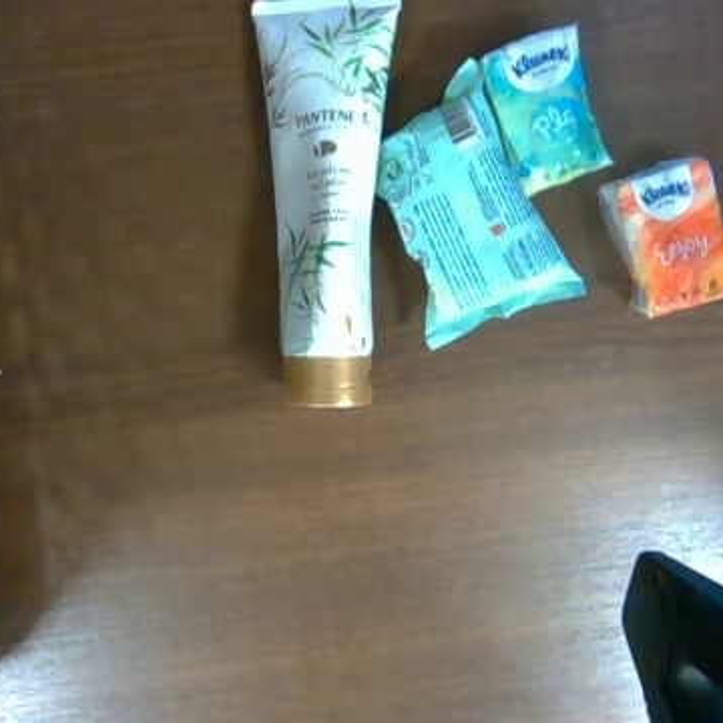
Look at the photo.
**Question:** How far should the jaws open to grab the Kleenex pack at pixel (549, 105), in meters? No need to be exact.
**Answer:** 0.05

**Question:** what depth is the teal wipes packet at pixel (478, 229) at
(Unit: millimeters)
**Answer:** 326

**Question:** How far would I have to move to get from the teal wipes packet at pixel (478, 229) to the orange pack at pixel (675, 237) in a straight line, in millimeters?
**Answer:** 107

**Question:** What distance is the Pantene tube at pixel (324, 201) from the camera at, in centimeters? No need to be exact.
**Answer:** 32

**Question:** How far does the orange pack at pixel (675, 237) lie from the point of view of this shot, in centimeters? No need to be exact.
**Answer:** 34

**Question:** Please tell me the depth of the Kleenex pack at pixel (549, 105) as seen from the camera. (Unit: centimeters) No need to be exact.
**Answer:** 32

